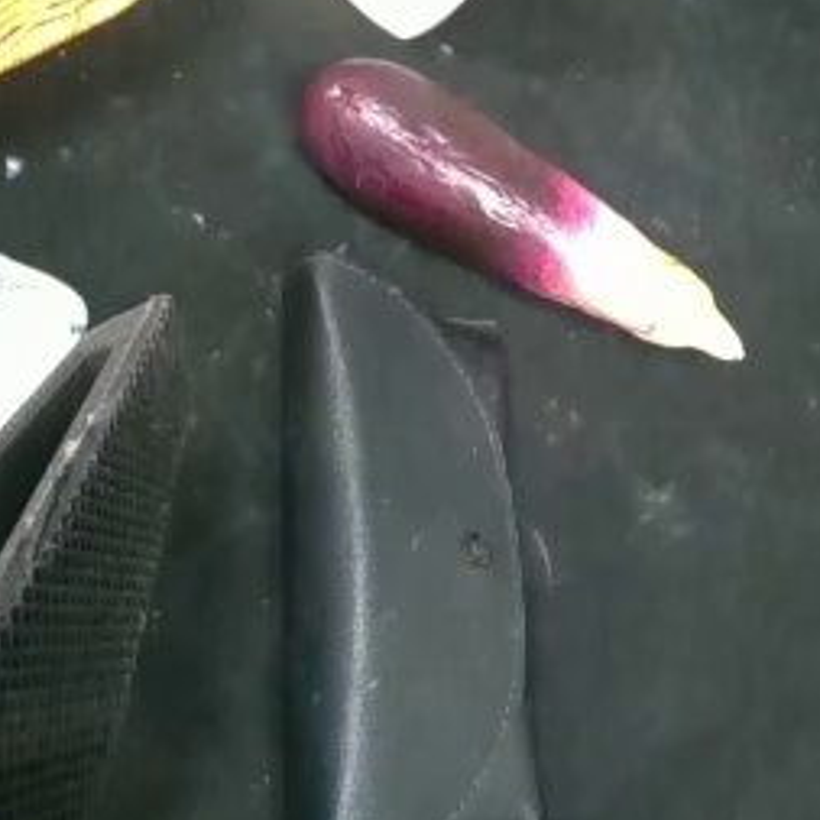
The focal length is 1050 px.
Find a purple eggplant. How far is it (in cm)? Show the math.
Location: (413, 150)
Opposite edges: (308, 88), (727, 358)
Apparent span = √((727 − 308)² + (358 − 88)²) = 498 px
Physical span ≈ 17.1 cm
Distance from the camera = focal length × physical span / apparent span = 1050 × 17.1 / 498 = 36.1 cm
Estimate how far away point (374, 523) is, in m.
0.27
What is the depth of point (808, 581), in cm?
35.0
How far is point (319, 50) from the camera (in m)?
0.37
